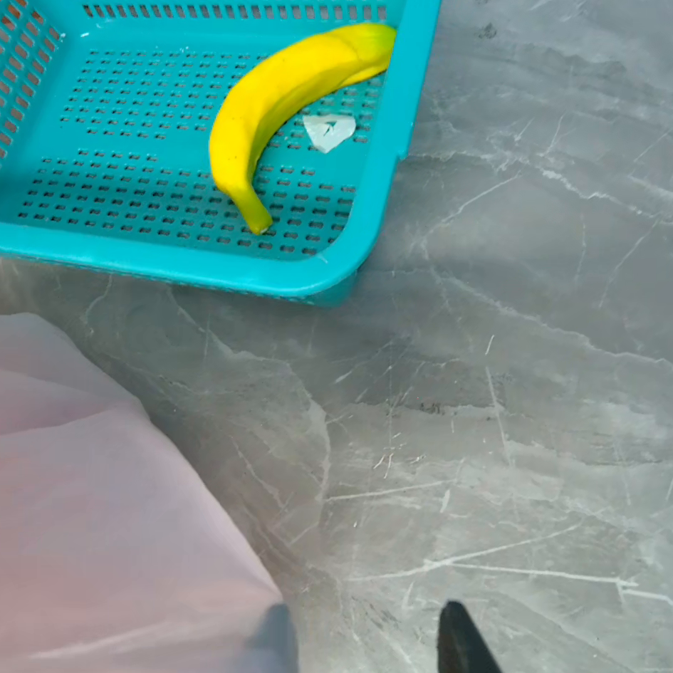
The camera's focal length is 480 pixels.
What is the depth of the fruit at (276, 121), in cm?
29.8
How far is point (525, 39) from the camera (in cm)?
32.6
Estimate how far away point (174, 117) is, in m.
0.354
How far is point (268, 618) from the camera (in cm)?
23.2
